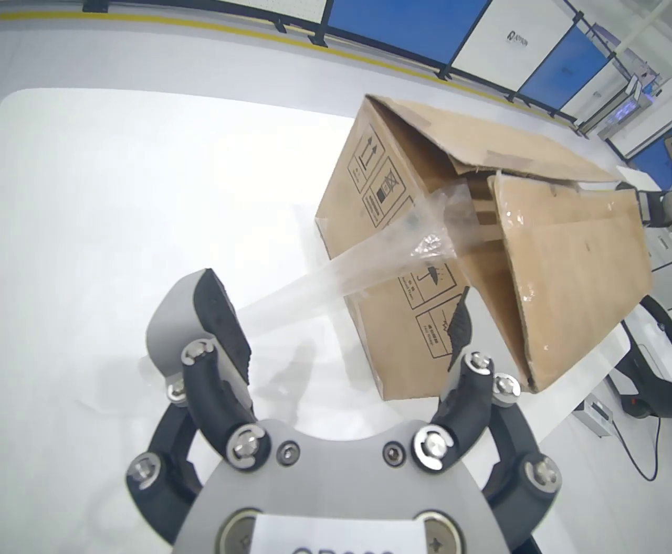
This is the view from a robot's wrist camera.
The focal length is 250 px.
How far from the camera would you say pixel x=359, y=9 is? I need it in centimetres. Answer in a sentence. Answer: From the look of it, pixel x=359, y=9 is 184 centimeters from the camera.
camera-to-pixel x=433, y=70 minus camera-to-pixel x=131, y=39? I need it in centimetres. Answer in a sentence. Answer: Subtracting the depth of pixel x=131, y=39 from that of pixel x=433, y=70 gives 134 centimeters.
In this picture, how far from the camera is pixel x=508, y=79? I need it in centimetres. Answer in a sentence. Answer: The distance between the lens and pixel x=508, y=79 is 294 centimeters.
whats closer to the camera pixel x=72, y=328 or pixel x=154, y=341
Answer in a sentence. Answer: Of pixel x=72, y=328 and pixel x=154, y=341, the lower depth value goes to pixel x=154, y=341.
